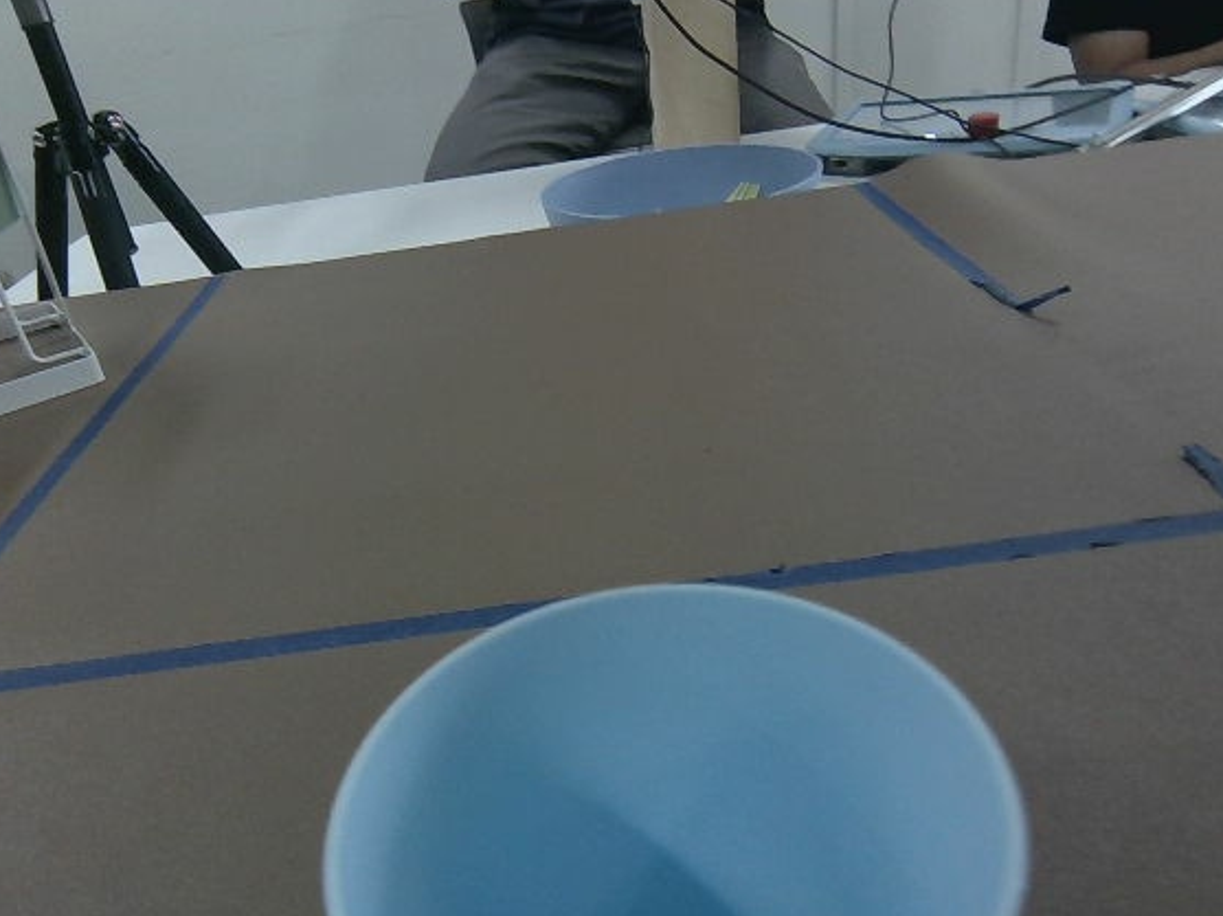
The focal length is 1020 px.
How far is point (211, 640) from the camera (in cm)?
30.5
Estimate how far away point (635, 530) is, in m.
0.32
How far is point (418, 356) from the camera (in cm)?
46.6
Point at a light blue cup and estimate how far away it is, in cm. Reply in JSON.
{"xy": [672, 813], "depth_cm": 16.7}
